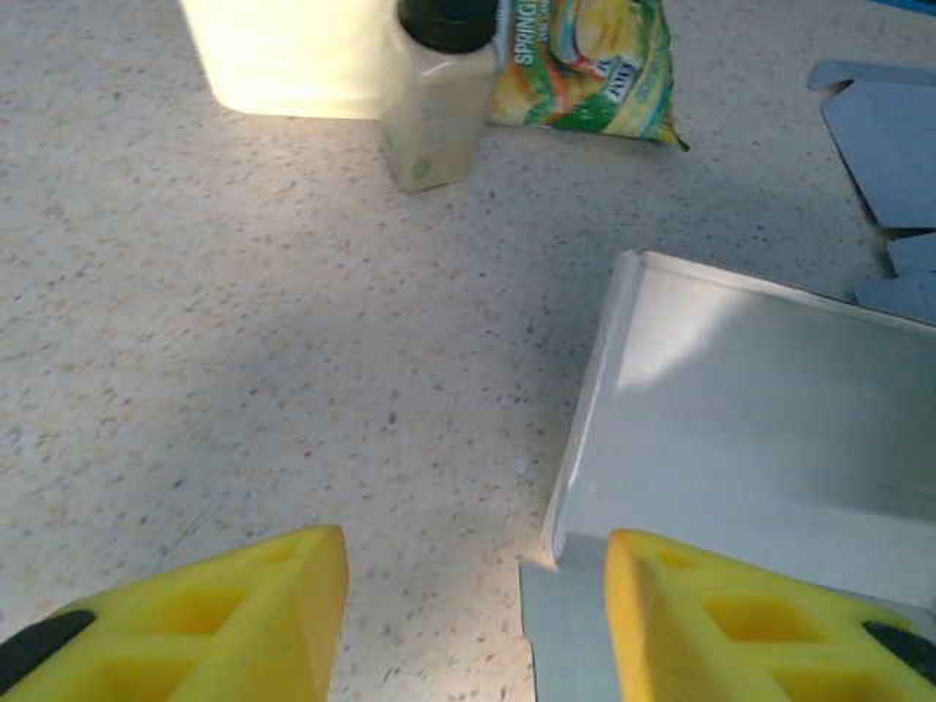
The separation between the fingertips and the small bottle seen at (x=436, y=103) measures 218 millimeters.
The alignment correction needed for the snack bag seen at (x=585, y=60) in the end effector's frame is 62 millimeters right and 73 millimeters up.
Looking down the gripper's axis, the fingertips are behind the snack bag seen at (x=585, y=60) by 307 millimeters.
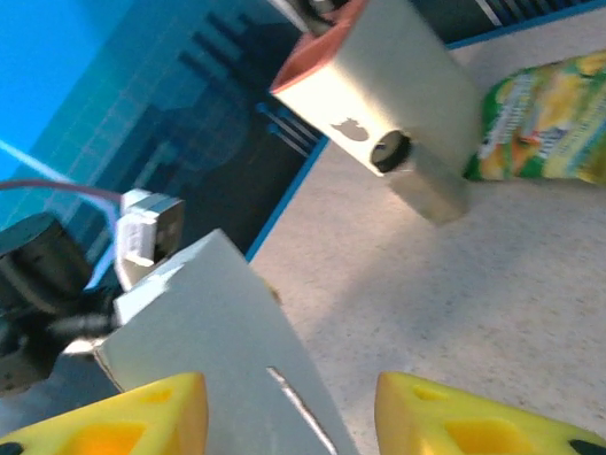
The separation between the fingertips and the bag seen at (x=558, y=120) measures 380 millimeters.
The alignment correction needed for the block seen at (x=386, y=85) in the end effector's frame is 95 millimeters right and 4 millimeters up.
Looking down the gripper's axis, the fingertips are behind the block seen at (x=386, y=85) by 380 millimeters.
